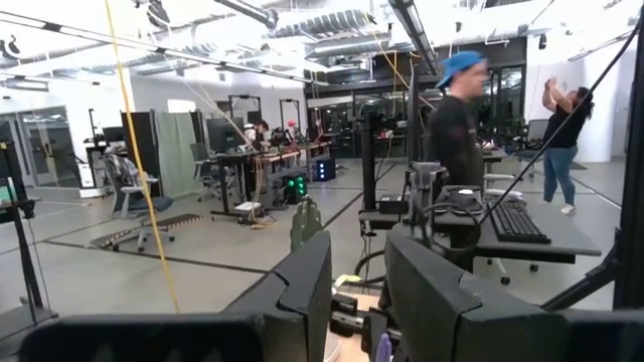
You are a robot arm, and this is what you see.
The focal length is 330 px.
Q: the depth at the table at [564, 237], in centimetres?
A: 112.4 centimetres.
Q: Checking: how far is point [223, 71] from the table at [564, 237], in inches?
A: 209.4 inches.
